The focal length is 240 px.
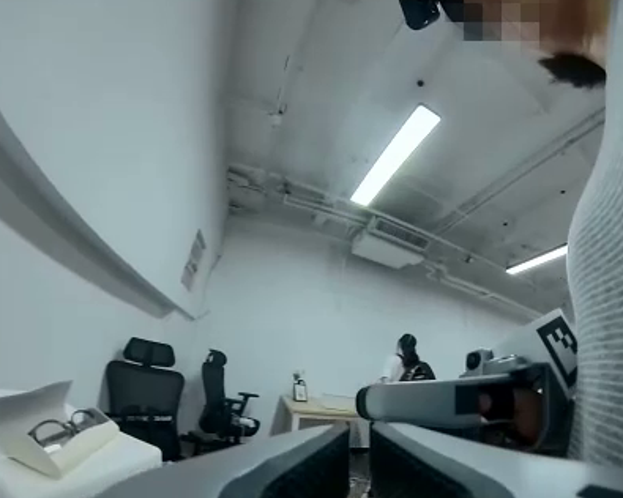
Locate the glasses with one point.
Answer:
(63, 429)

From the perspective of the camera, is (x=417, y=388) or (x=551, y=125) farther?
(x=551, y=125)

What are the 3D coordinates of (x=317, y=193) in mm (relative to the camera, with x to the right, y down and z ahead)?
(70, -706, 3050)

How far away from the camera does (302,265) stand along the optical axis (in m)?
3.342

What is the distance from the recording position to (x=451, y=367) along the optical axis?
121.51 inches

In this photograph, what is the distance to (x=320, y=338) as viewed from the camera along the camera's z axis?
9.777ft

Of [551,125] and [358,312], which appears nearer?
[551,125]

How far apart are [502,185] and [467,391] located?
2.980 metres

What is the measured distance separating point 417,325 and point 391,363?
0.797 metres

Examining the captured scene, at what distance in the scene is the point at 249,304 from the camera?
117.32 inches

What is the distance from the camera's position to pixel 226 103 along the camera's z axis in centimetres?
206.9

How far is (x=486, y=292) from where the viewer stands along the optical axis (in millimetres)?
3300

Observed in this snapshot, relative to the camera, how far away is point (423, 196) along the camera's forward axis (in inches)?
108.93

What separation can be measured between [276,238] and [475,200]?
8.720ft

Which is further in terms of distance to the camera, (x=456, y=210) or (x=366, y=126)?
(x=456, y=210)

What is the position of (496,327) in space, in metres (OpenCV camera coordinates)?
(3.569, 1.399, 3.585)

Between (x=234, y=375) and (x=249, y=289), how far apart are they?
109.7 centimetres

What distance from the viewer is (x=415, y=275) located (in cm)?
368.1
